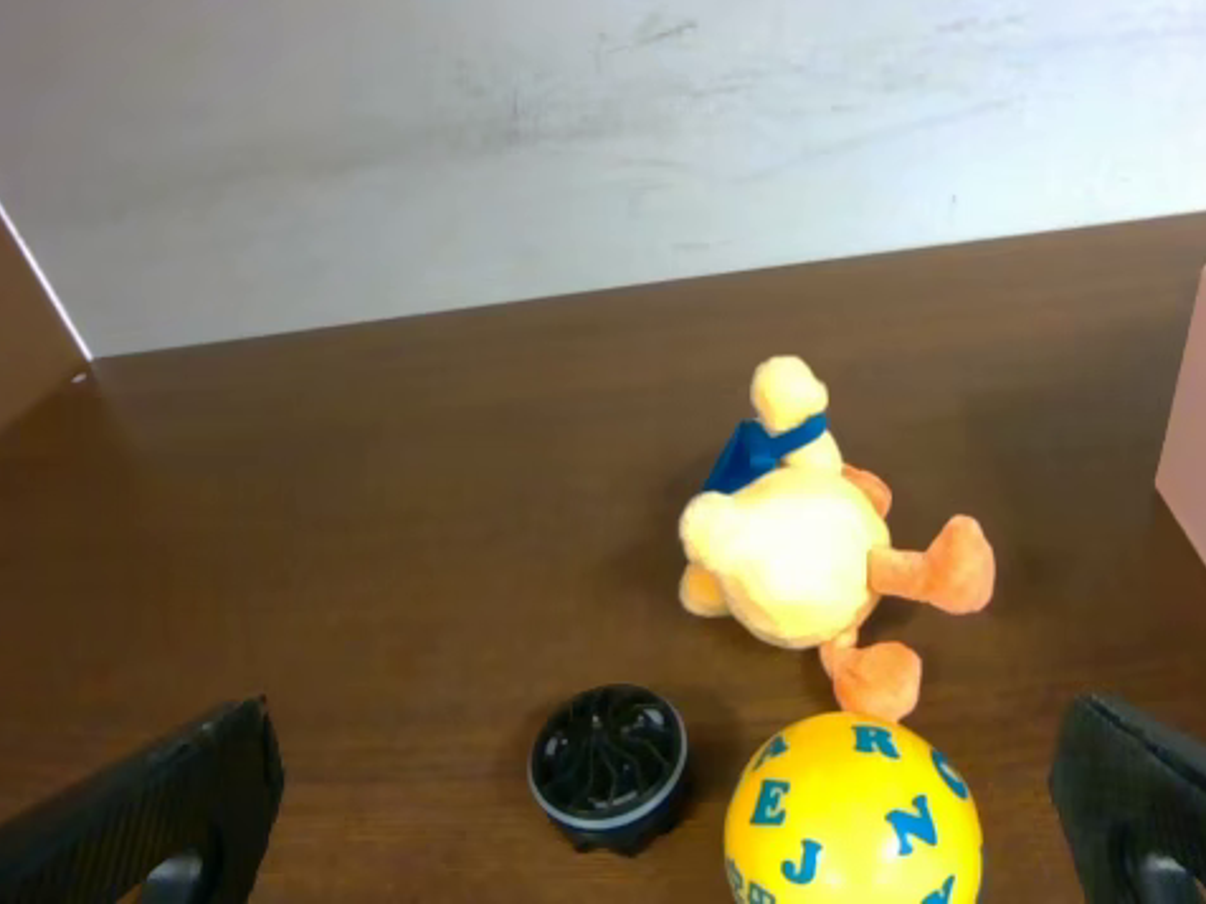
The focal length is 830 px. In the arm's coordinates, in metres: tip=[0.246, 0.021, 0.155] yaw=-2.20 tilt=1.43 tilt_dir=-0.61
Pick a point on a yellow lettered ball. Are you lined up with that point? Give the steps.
Yellow lettered ball: pixel (852, 816)
Where the gripper would land if it went straight down: below the image
Error right in the image ≈ 0.029 m
Error up in the image ≈ 0.059 m
Image right, in the arm's axes = (cos(yaw), sin(yaw)) = (cos(-2.20), sin(-2.20)) = (-0.589, -0.808)
Image up, in the arm's axes = (-sin(yaw), cos(yaw)) = (0.808, -0.589)
Move = error right · image right + error up · image up = 0.029 · (-0.589, -0.808) + 0.059 · (0.808, -0.589) = (0.031, -0.058) m
Goal = tip + move = (0.246, 0.021) + (0.031, -0.058) = (0.277, -0.037) m
Distance to move = √(0.031² + (-0.058)²) = 0.066 m
Lined up (within 0.02 m)? 0.066 ≥ 0.02, so no
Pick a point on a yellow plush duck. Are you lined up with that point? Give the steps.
Yellow plush duck: pixel (796, 565)
Where the gripper would land if it went straight down: below the image
Error right in the image ≈ 0.026 m
Error up in the image ≈ 0.154 m
Image right, in the arm's axes = (cos(yaw), sin(yaw)) = (cos(-2.20), sin(-2.20)) = (-0.589, -0.808)
Image up, in the arm's axes = (-sin(yaw), cos(yaw)) = (0.808, -0.589)
Move = error right · image right + error up · image up = 0.026 · (-0.589, -0.808) + 0.154 · (0.808, -0.589) = (0.109, -0.112) m
Goal = tip + move = (0.246, 0.021) + (0.109, -0.112) = (0.355, -0.091) m
Distance to move = √(0.109² + (-0.112)²) = 0.156 m
Lined up (within 0.02 m)? 0.156 ≥ 0.02, so no
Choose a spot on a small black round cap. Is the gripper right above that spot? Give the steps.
Small black round cap: pixel (609, 776)
Where the gripper would land if it went straight down: below the image
Error right in the image ≈ -0.041 m
Error up in the image ≈ 0.096 m
Image right, in the arm's axes = (cos(yaw), sin(yaw)) = (cos(-2.20), sin(-2.20)) = (-0.589, -0.808)
Image up, in the arm's axes = (-sin(yaw), cos(yaw)) = (0.808, -0.589)
Move = error right · image right + error up · image up = -0.041 · (-0.589, -0.808) + 0.096 · (0.808, -0.589) = (0.102, -0.023) m
Goal = tip + move = (0.246, 0.021) + (0.102, -0.023) = (0.348, -0.002) m
Distance to move = √(0.102² + (-0.023)²) = 0.105 m
Lined up (within 0.02 m)? 0.105 ≥ 0.02, so no
